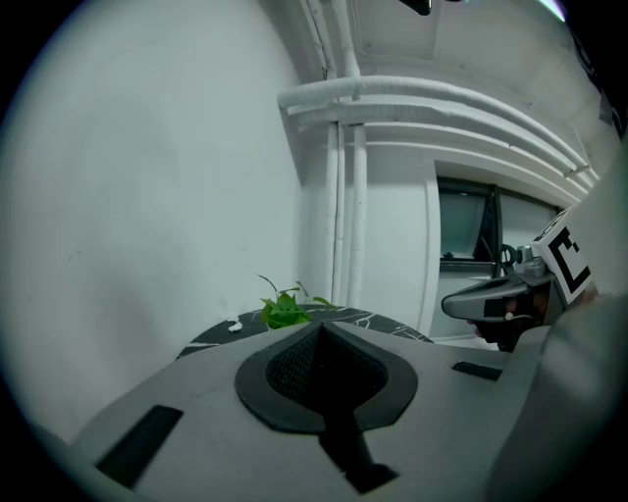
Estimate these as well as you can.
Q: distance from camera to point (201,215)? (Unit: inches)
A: 16.5
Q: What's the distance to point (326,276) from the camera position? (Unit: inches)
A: 37.2
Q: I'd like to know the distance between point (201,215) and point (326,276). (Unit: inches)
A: 29.4
